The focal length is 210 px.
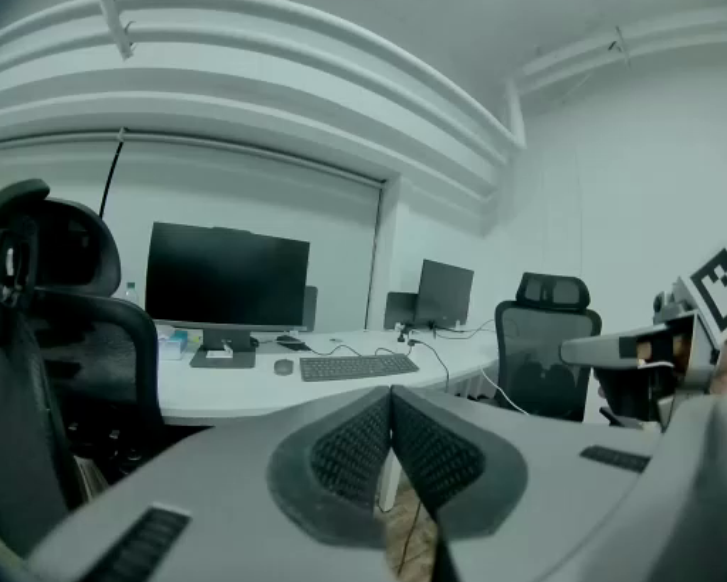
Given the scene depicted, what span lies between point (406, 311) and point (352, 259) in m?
0.50

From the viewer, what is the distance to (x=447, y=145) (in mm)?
1289

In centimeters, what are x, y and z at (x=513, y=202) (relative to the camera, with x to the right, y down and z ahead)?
(127.0, -76.2, 148.8)

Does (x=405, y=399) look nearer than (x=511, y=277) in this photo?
Yes

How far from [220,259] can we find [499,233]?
6.406 ft

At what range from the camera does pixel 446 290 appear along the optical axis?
4.290 feet

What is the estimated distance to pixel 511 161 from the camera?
4.370 feet

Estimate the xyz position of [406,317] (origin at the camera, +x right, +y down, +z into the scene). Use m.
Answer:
(0.273, 0.168, 1.331)

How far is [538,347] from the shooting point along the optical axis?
0.75m

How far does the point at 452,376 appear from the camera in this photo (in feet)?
2.43

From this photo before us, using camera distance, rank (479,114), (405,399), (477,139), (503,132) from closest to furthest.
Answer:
(405,399)
(479,114)
(503,132)
(477,139)

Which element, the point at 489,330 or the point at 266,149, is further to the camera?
the point at 489,330

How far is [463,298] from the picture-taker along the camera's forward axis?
1452 mm

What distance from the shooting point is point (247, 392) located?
509mm

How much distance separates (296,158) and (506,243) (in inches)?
68.03

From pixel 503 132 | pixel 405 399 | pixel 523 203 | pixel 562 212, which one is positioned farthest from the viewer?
pixel 523 203

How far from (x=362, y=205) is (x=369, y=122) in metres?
0.53

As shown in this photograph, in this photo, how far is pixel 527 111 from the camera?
1.26 m

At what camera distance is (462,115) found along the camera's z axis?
1233 millimetres

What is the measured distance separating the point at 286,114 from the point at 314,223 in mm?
660

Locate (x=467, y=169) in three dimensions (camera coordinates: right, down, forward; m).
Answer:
(0.790, -0.941, 1.390)

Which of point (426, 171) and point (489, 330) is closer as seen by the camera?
point (426, 171)

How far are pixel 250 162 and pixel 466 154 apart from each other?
153.1cm
